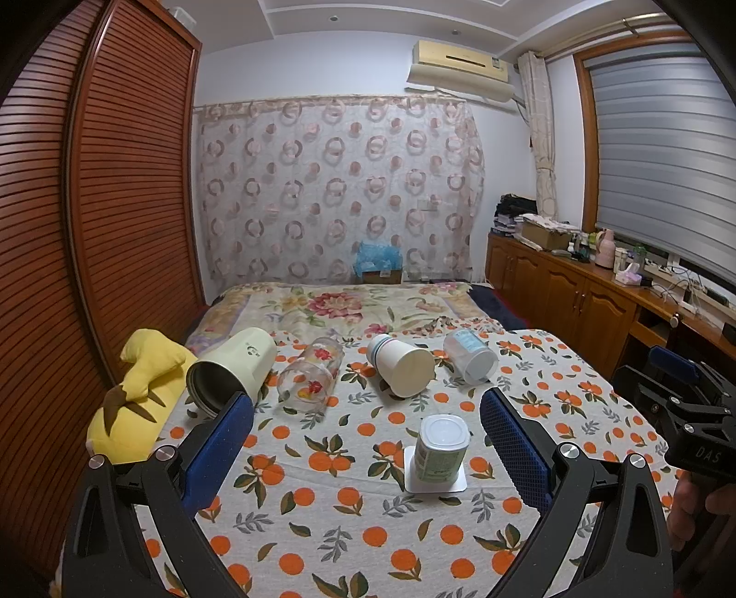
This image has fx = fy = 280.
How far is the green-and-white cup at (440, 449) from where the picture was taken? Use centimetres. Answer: 21.5 cm
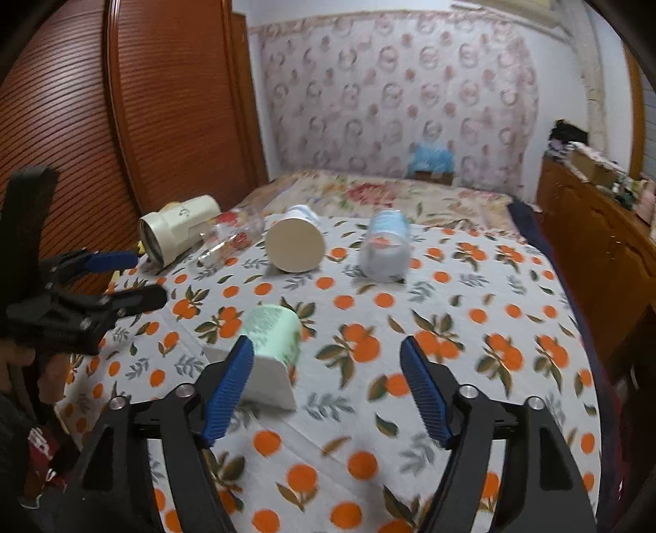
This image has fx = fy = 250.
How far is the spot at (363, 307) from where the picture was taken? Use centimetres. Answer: 25.1 cm
